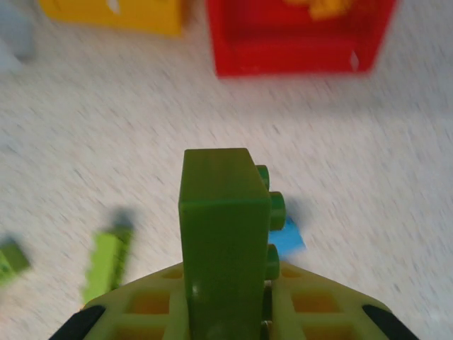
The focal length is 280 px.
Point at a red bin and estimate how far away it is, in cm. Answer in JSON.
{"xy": [297, 49], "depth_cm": 20.0}
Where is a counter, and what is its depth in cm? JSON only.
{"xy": [367, 176], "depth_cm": 23.6}
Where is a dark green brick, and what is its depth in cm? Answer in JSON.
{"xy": [224, 227], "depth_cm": 5.6}
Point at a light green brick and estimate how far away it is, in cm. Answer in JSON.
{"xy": [106, 263], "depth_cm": 22.5}
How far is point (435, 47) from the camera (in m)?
0.23
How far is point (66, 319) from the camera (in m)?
0.26
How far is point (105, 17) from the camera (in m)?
0.22
